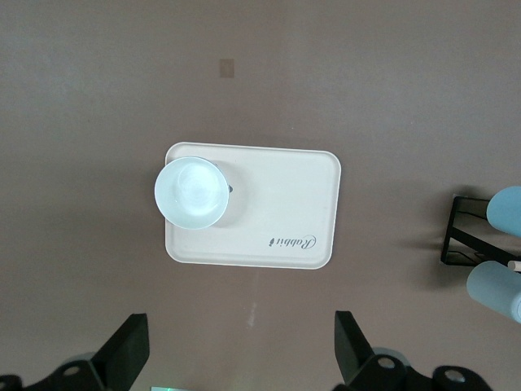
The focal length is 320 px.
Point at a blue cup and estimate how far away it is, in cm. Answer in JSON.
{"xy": [505, 211], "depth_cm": 46.5}
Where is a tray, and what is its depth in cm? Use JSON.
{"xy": [285, 204], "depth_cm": 57.1}
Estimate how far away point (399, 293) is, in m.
0.614
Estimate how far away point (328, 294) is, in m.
0.611
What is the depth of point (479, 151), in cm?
56.0
